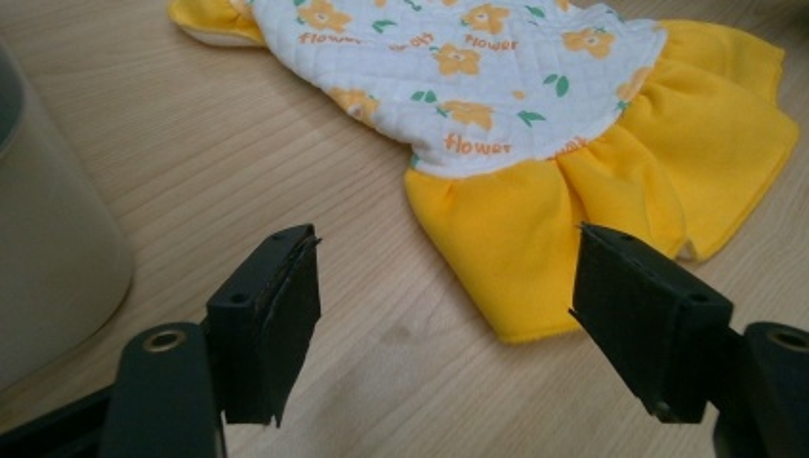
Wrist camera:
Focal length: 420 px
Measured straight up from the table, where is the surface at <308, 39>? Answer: It's 1.8 centimeters up.
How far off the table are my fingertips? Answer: The drop is 4.7 centimeters.
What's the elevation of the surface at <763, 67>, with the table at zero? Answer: Its height is 1.9 centimeters.
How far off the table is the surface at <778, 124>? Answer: Its height is 1.5 centimeters.
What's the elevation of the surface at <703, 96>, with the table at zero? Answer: Its height is 2.2 centimeters.
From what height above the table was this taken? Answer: It's 14.5 centimeters up.
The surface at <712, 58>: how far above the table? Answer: It's 2.5 centimeters up.
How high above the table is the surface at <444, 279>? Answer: Its height is 0.0 centimeters.
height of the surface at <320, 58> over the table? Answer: Its height is 1.7 centimeters.
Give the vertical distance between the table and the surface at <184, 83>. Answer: Its height is 0.0 centimeters.
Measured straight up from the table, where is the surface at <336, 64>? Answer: Its height is 1.7 centimeters.
